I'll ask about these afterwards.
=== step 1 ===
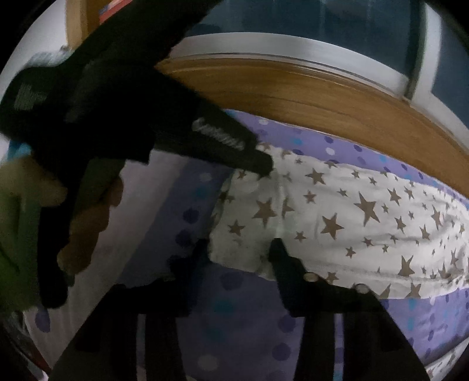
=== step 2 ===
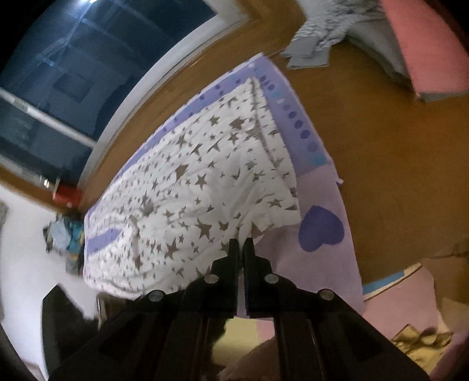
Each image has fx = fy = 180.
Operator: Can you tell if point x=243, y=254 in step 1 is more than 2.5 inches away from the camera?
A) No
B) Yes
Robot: B
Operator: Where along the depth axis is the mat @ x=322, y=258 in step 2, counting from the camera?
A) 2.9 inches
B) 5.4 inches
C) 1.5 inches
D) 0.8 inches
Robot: B
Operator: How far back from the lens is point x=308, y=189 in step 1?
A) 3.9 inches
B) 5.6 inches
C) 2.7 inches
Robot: B
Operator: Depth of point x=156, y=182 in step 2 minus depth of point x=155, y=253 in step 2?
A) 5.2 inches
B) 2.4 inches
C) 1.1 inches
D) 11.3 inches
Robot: B
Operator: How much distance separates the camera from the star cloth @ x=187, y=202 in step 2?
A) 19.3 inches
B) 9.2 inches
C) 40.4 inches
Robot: B
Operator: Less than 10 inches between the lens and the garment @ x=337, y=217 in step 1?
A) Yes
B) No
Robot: A
